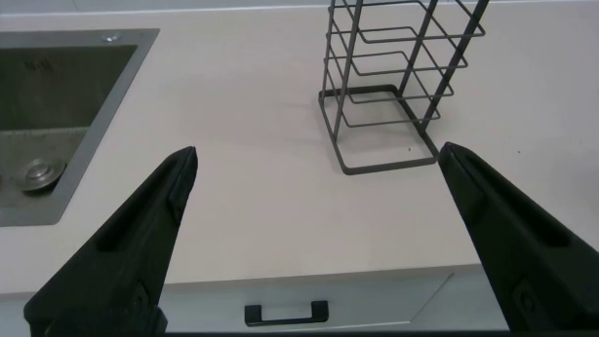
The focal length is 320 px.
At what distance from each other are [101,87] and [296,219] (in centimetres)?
49.4

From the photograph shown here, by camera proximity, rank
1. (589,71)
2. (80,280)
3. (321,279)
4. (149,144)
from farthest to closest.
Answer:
(589,71) → (149,144) → (321,279) → (80,280)

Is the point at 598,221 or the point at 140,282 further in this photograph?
the point at 598,221

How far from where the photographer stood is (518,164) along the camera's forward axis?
37.2cm

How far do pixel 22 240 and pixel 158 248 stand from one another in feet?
1.00

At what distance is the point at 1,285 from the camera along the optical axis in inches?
10.40

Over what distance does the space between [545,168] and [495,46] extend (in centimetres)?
32.4

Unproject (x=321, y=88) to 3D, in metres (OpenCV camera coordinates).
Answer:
(0.033, -0.119, 0.472)

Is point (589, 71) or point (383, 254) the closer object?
point (383, 254)

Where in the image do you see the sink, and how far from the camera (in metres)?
(45, 111), 0.609 metres

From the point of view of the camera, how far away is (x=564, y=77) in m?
0.52

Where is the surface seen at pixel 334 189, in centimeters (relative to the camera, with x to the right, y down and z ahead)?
(3.7, 2.2, 33.9)

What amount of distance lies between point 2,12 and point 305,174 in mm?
728

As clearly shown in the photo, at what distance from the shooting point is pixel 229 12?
0.67 metres

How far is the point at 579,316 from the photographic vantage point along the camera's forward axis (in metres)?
0.06

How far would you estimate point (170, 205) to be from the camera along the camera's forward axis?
9.7 centimetres

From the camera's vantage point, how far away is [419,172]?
14.11 inches

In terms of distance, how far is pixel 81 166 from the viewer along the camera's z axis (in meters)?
0.36

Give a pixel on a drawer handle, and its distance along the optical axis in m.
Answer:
[319,311], 0.366 m
